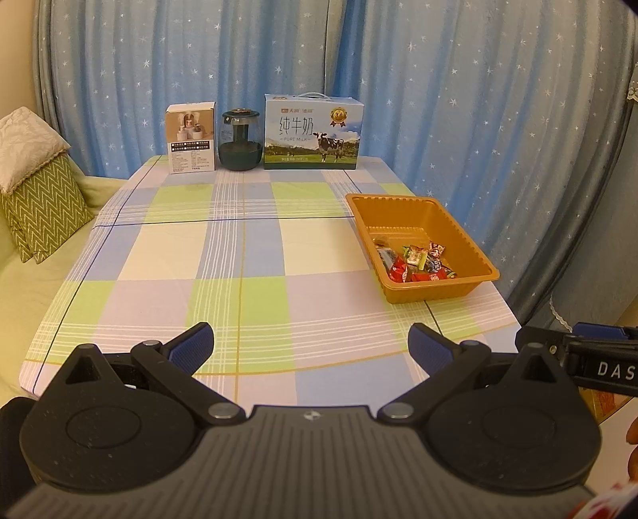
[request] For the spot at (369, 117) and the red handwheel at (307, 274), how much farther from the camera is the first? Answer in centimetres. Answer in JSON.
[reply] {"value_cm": null}
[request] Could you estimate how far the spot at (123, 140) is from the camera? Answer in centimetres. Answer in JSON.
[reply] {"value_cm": 113.2}
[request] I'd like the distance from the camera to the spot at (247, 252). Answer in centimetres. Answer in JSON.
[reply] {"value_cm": 52.5}
